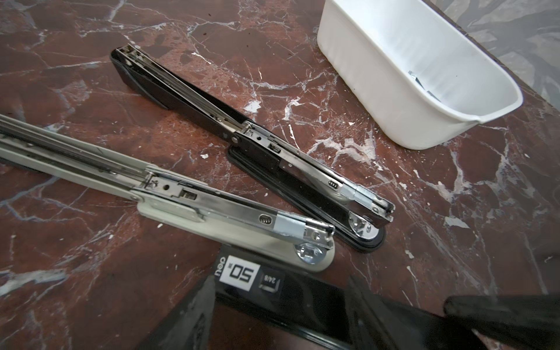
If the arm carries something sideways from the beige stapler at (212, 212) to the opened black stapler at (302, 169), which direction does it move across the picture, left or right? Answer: right
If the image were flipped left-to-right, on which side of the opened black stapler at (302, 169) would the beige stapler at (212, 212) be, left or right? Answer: right
